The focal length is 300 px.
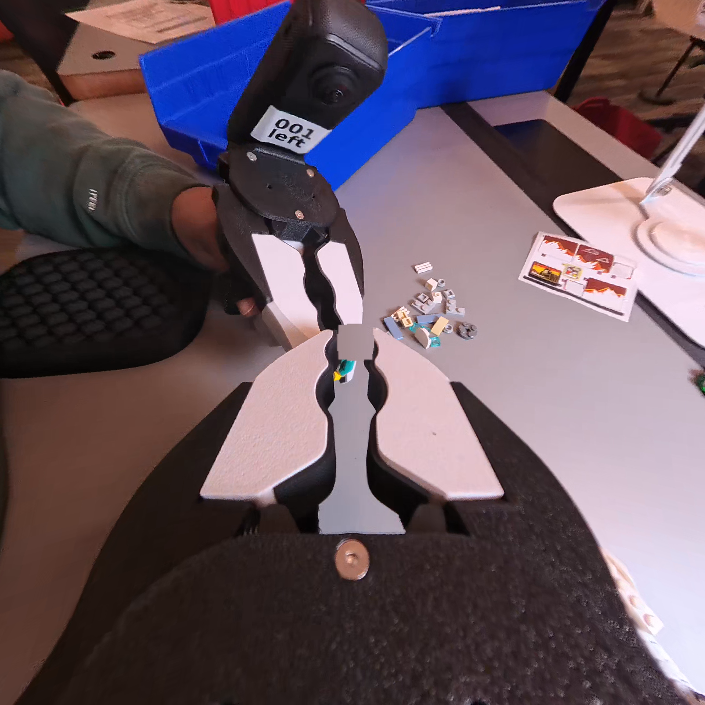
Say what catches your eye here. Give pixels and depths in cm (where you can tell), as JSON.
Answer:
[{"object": "teal torso", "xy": [346, 369]}, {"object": "blue bin", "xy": [427, 69], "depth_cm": 40.2}, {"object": "sticker sheet", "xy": [579, 274], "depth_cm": 29.0}]

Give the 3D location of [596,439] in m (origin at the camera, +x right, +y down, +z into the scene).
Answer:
(0.176, 0.062, 0.213)

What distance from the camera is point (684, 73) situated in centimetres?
238.8

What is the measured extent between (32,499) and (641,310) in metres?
0.494

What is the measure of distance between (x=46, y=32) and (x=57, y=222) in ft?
2.845

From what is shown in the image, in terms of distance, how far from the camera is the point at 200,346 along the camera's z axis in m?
0.249

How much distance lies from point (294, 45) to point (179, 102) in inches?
12.56

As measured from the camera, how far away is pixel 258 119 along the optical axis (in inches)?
6.35

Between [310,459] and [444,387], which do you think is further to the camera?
[444,387]

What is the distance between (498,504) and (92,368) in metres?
0.290

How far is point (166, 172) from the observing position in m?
0.243

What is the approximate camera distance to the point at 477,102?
0.479 metres

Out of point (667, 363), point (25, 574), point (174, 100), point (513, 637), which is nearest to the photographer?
point (513, 637)

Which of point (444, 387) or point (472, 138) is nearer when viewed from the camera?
point (444, 387)

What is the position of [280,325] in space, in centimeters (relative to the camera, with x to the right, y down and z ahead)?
(-3.8, -1.4, 15.6)

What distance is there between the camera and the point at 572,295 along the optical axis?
0.914 ft

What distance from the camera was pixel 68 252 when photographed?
27.6cm

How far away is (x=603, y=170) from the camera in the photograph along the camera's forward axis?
383mm
